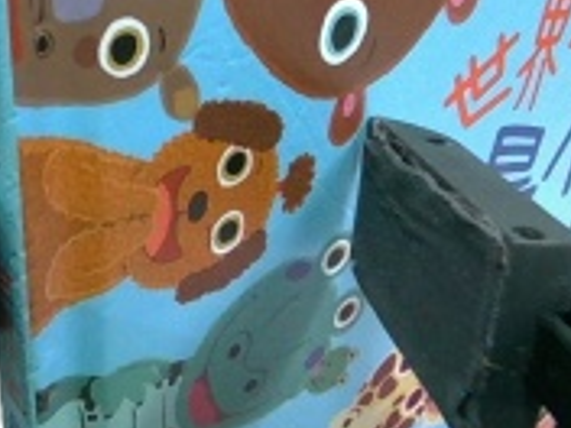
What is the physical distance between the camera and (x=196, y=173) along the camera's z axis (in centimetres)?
8.5

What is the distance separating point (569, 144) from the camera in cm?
17.7

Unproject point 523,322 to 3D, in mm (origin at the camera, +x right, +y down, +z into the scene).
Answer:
(24, 11, 81)

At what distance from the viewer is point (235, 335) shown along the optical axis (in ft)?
0.34

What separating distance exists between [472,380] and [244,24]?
46 mm

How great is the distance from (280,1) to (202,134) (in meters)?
0.02

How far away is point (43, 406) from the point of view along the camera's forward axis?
84mm

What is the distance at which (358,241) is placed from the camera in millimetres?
111

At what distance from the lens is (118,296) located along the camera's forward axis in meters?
0.09

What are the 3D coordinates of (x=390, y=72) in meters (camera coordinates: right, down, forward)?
(0.014, -0.020, 0.102)

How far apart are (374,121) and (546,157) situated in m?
0.08

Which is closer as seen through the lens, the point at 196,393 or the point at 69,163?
the point at 69,163

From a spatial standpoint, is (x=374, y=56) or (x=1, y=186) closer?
(x=1, y=186)

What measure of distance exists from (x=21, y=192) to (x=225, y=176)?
2.7 cm

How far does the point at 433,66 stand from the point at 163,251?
50 mm

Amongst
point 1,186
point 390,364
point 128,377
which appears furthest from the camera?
point 390,364

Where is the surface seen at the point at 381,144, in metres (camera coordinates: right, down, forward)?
(0.012, -0.010, 0.099)

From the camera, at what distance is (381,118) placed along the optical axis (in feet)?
0.34

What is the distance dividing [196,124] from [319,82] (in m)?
0.02

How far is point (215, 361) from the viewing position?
0.10 meters

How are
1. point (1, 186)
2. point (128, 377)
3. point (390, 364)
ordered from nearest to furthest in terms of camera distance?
point (1, 186) → point (128, 377) → point (390, 364)

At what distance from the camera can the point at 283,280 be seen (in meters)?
0.11

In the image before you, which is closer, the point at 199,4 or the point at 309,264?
the point at 199,4
